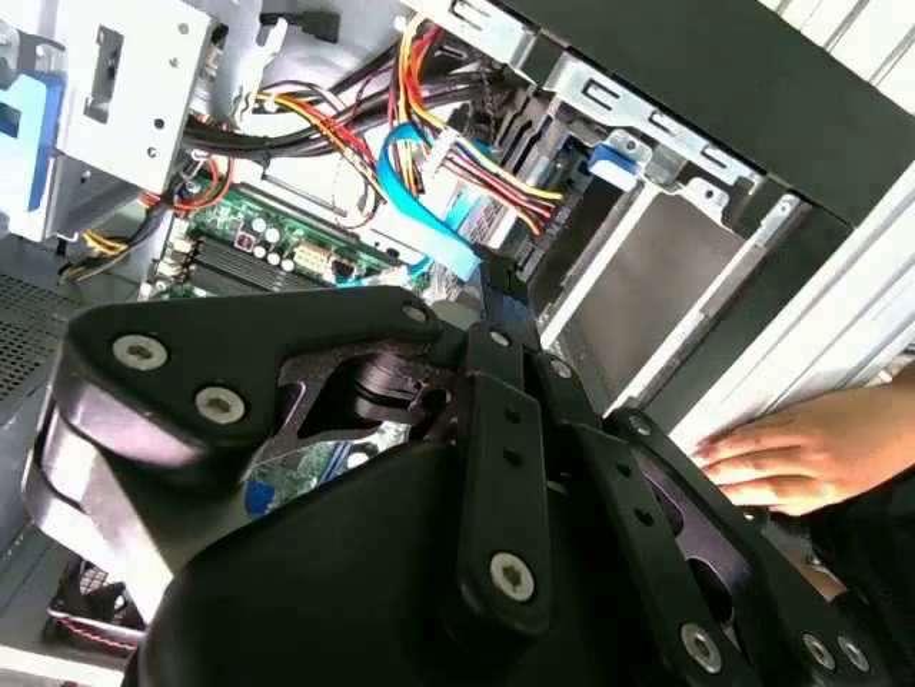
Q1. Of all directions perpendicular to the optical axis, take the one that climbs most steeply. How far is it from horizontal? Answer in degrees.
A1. 30

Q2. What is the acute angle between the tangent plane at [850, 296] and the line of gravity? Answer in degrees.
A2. 90

